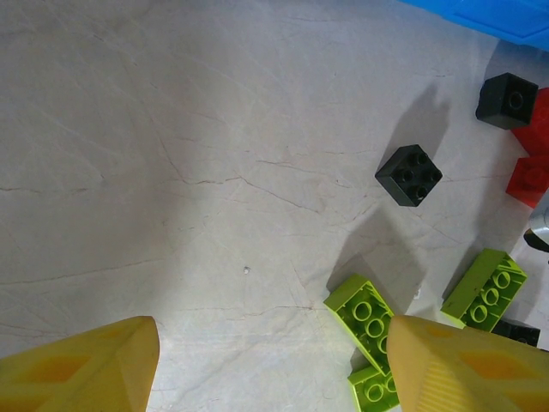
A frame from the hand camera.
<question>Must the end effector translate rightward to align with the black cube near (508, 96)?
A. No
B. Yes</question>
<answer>B</answer>
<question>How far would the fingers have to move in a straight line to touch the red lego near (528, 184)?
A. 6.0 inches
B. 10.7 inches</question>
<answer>B</answer>
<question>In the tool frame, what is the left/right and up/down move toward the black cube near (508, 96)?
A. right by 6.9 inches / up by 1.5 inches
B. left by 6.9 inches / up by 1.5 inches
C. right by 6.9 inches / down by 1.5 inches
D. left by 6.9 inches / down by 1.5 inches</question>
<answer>A</answer>
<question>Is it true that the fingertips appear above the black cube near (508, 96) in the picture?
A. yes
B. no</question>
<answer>B</answer>
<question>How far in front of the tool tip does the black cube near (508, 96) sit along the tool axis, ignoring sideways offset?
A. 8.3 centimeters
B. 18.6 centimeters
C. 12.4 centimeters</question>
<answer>B</answer>
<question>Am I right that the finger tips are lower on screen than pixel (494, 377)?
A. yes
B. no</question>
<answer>B</answer>
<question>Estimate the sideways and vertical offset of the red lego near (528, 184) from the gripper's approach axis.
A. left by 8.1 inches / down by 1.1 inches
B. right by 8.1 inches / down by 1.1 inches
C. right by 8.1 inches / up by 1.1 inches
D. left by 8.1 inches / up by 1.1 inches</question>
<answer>B</answer>
